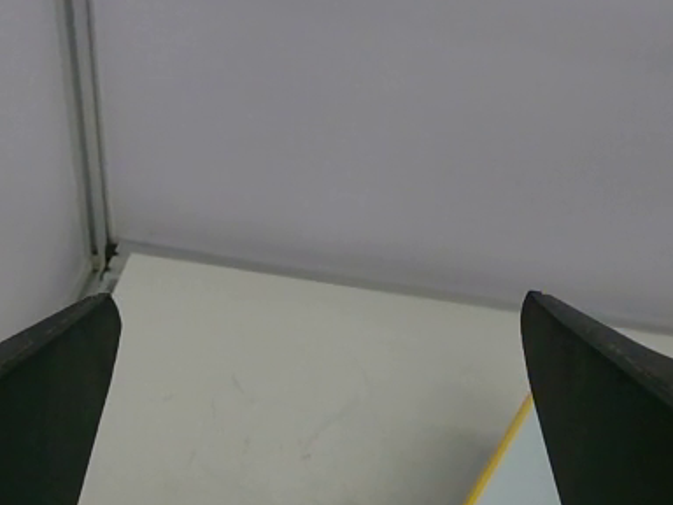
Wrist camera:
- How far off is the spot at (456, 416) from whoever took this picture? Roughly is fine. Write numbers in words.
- seventy-eight centimetres
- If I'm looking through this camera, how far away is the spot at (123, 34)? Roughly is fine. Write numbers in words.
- seventy-three centimetres
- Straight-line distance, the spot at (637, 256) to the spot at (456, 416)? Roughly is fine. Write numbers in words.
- thirty-one centimetres
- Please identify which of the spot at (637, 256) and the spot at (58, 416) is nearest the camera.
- the spot at (58, 416)
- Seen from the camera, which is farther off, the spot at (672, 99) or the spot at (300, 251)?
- the spot at (300, 251)
